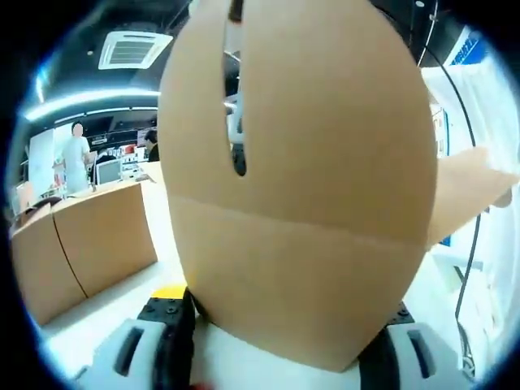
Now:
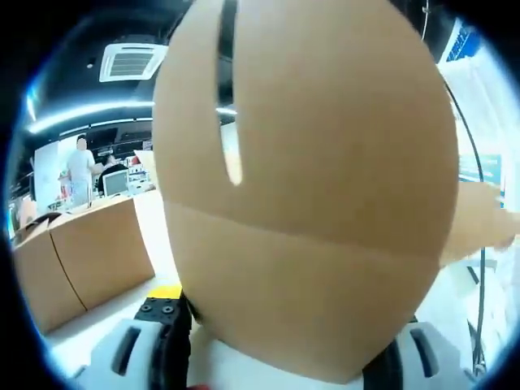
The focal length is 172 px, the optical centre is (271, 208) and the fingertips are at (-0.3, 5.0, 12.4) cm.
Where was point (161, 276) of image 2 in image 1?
[163, 260]
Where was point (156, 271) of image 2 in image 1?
[158, 256]
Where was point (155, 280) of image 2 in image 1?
[158, 265]
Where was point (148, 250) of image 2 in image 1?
[151, 235]
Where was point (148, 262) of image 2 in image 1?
[151, 246]
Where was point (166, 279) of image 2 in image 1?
[169, 263]
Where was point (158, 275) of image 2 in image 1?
[161, 259]
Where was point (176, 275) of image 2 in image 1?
[180, 268]
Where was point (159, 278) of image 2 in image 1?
[162, 262]
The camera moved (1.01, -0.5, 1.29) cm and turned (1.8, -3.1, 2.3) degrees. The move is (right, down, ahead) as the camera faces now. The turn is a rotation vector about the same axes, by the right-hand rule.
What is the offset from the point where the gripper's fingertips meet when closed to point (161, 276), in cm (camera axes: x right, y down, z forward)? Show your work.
In image 1: (163, 260)
Lens distortion: too large to triangulate
Depth by eye ≈ 13.8 cm
Right of the camera ≈ -11.2 cm
Down from the camera ≈ 6.9 cm
Offset = (right, down, depth) - fingertips = (-11.2, 6.9, 13.8) - (-0.3, 5.0, 12.4) = (-10.9, 1.9, 1.4) cm
Between the fingers? no
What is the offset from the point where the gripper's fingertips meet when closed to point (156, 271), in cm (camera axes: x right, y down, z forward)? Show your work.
In image 1: (158, 256)
Lens distortion: too large to triangulate
Depth by eye ≈ 14.4 cm
Right of the camera ≈ -12.3 cm
Down from the camera ≈ 6.8 cm
Offset = (right, down, depth) - fingertips = (-12.3, 6.8, 14.4) - (-0.3, 5.0, 12.4) = (-12.0, 1.8, 2.0) cm
Between the fingers? no
